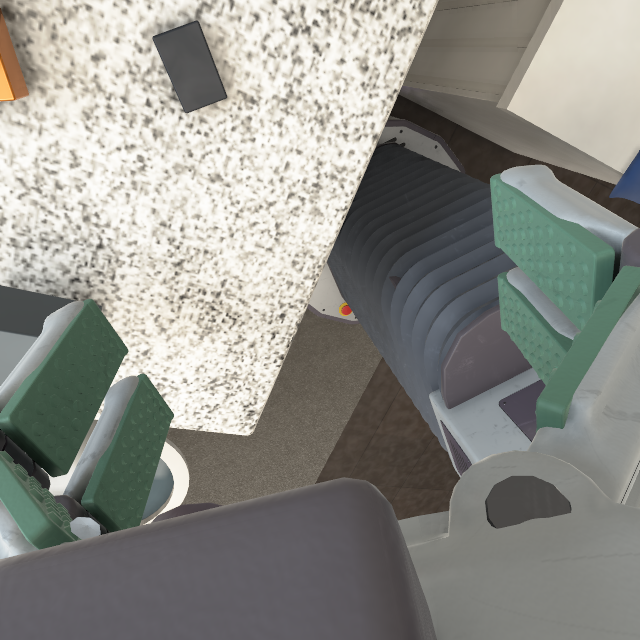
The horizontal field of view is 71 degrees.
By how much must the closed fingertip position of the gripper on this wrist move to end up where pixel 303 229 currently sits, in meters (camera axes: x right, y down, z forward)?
(-0.015, -0.097, 0.357)

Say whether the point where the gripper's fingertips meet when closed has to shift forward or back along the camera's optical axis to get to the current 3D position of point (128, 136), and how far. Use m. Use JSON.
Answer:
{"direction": "forward", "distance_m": 0.268}

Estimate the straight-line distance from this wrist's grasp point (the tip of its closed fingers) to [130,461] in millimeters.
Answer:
65

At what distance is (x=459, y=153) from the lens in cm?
148.9

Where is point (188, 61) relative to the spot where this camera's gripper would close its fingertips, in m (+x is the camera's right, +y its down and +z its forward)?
(-0.106, -0.212, 0.238)

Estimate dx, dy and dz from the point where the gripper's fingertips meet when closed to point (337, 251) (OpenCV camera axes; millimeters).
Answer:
(41, -145, 832)

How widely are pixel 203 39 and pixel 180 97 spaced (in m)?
0.05

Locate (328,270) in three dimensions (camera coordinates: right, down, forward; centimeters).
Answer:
(2.4, -14.1, 128.3)

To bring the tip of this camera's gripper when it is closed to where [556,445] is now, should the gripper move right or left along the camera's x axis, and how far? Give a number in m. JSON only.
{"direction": "right", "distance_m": 0.034}

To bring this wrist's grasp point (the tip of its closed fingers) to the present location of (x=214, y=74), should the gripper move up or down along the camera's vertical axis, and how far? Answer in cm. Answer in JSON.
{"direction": "up", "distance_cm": 20.6}

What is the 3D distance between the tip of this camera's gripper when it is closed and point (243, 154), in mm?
348

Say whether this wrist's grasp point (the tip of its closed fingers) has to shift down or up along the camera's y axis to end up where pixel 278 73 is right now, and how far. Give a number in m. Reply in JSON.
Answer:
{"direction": "up", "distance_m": 0.222}

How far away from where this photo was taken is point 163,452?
3.573ft

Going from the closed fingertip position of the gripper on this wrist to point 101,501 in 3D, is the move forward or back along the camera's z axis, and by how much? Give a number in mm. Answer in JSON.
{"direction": "back", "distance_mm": 25}

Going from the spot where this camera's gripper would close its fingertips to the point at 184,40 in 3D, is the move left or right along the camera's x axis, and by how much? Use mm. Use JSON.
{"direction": "left", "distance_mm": 107}

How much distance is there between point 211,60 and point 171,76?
0.118ft

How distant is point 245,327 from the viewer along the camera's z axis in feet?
1.76

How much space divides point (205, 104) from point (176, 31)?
0.06m

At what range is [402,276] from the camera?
2.257 ft

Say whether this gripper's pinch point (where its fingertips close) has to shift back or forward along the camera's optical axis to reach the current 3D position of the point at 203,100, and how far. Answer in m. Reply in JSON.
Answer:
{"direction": "forward", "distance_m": 0.255}
